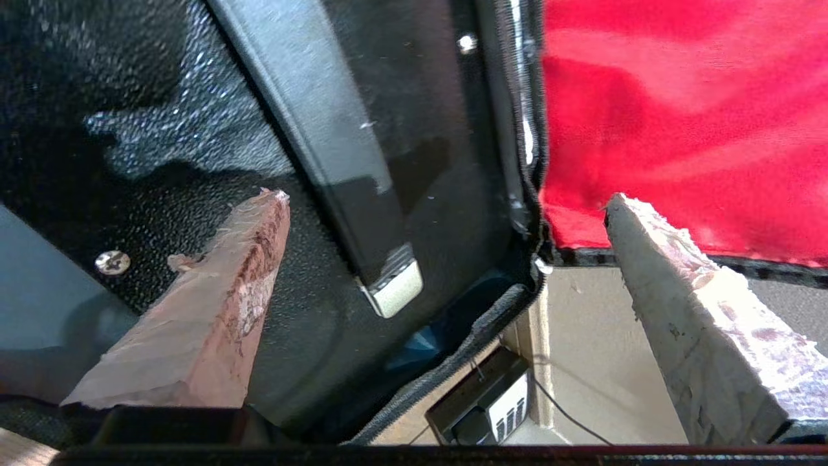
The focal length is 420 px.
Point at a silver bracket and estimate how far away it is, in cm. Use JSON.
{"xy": [388, 288], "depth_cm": 22.2}
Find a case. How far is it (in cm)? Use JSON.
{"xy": [162, 130], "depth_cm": 13.3}
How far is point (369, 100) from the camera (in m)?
0.168
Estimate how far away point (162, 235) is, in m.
0.147
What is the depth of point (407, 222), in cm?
20.9
